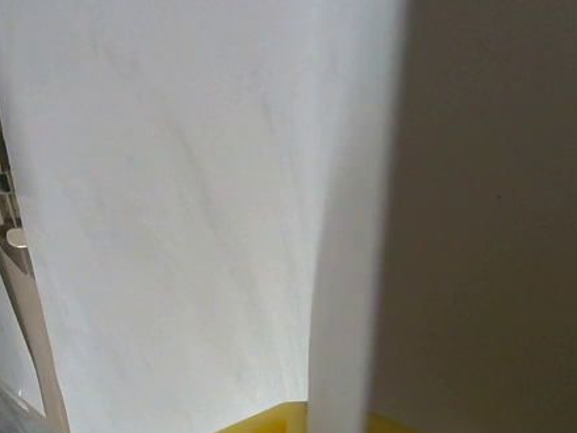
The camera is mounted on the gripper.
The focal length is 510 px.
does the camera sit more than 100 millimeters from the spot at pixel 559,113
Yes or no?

No.

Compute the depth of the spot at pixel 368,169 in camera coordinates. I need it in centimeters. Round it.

Approximately 9 centimeters.

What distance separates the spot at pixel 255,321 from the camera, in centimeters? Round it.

Approximately 13 centimeters.

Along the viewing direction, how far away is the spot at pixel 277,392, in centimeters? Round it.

Approximately 13 centimeters.

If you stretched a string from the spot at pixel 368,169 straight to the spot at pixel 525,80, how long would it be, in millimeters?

Approximately 30 millimeters.

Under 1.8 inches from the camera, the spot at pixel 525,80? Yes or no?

No.

